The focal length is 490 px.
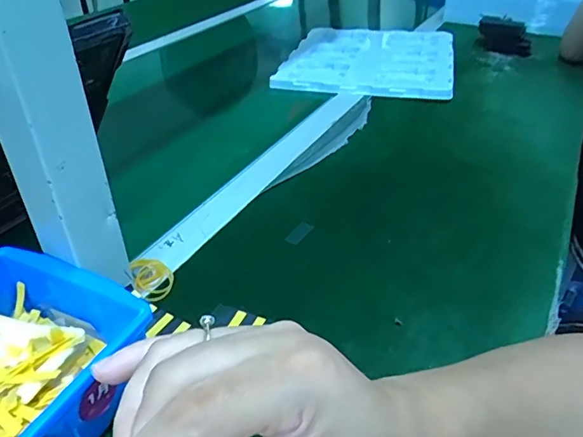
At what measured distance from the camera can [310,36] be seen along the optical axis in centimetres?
99.8

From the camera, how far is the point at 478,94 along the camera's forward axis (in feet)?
2.552

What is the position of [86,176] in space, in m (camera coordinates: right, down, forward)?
(-0.132, -0.027, 0.313)

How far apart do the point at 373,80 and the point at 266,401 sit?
71.9 cm

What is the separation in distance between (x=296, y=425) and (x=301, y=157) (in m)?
0.456

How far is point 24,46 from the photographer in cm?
25.1

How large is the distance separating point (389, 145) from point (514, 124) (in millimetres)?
219

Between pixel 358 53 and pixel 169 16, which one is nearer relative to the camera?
pixel 358 53

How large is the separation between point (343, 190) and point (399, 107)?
272 mm

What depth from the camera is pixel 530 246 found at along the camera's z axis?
46.0 cm

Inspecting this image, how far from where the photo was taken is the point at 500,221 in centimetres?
48.7

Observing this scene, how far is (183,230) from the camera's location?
1.552 feet

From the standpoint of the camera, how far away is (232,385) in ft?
0.488

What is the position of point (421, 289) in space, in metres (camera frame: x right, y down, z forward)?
(0.109, 0.060, 0.410)

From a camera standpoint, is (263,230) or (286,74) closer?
(263,230)

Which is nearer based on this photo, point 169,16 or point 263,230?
point 263,230

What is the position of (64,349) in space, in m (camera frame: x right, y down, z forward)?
(-0.150, 0.087, 0.322)

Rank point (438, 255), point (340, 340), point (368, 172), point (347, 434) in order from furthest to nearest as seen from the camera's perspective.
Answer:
1. point (368, 172)
2. point (438, 255)
3. point (340, 340)
4. point (347, 434)

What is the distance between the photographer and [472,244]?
1.514 ft

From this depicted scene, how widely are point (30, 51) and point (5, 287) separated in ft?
0.587

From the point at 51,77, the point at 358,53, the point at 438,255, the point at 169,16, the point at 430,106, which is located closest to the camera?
the point at 51,77

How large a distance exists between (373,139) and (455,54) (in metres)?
0.355

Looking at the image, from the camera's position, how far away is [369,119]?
2.206 ft
